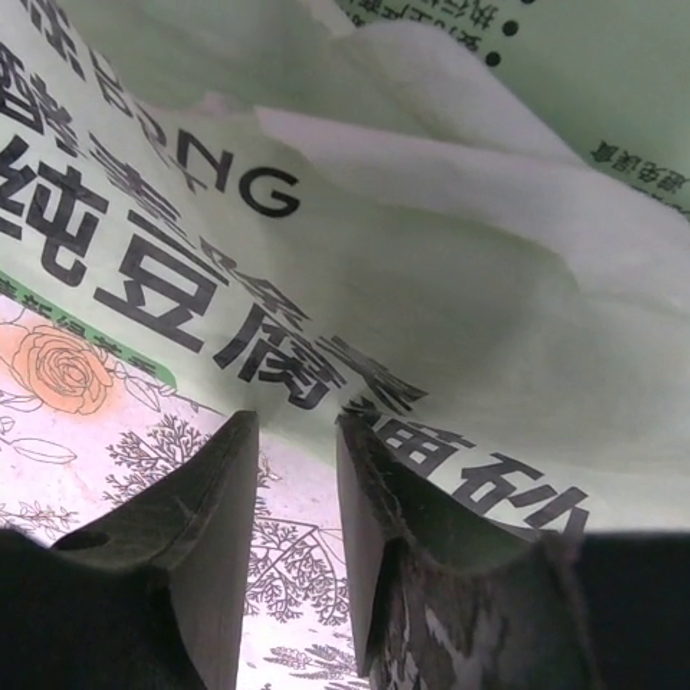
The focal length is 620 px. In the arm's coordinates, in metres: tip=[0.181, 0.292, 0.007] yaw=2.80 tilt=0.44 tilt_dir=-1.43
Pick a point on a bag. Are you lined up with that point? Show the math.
Bag: pixel (255, 183)
Spot straight below the gripper: (301, 419)
Gap right in the picture: about -0.002 m
Gap up in the picture: about 0.063 m
Picture right, in the arm's axes = (cos(yaw), sin(yaw)) = (cos(2.80), sin(2.80)) = (-0.942, 0.335)
Picture up, in the arm's axes = (-sin(yaw), cos(yaw)) = (-0.335, -0.942)
Move = gap right * picture right + gap up * picture up = -0.002 * (-0.942, 0.335) + 0.063 * (-0.335, -0.942) = (-0.019, -0.060) m
New position = tip + move = (0.181, 0.292) + (-0.019, -0.060) = (0.162, 0.232) m
Distance to move = sqrt((-0.019)^2 + (-0.060)^2) = 0.063 m
Lined up (within 0.02 m)? 0.063 >= 0.02, so no
